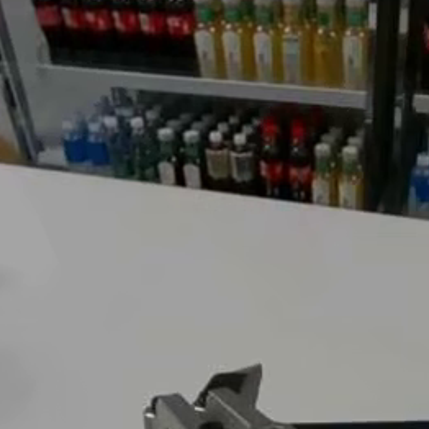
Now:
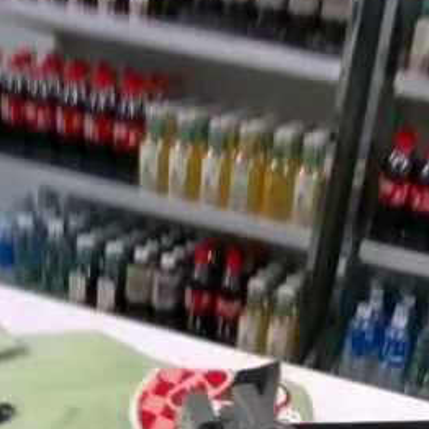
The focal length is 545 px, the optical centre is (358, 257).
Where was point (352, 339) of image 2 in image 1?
[416, 186]
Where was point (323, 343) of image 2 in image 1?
[389, 193]
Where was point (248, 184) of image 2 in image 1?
[299, 53]
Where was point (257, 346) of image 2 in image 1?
[331, 203]
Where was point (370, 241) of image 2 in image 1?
[422, 92]
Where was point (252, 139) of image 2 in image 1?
[297, 7]
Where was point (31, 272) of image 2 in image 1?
[126, 166]
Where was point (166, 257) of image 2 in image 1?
[237, 136]
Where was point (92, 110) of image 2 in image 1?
[143, 4]
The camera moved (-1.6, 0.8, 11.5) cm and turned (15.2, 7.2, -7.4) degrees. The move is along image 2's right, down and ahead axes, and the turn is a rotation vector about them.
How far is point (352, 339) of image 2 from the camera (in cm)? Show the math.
Same point in image 1: (416, 186)
Lens distortion: small
Without the rotation = (416, 186) rotated by (-15.2, -7.2, 7.4) degrees = (346, 335)
Parallax in x = 346 − 352 = -6 px, too small to triangulate
Depth by eye ≈ 121.0 cm
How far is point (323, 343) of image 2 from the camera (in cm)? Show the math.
Same point in image 1: (389, 193)
Lens distortion: small
Without the rotation = (389, 193) rotated by (-15.2, -7.2, 7.4) degrees = (319, 338)
Parallax in y = 338 − 343 = -5 px, too small to triangulate
Depth by eye ≈ 121.1 cm
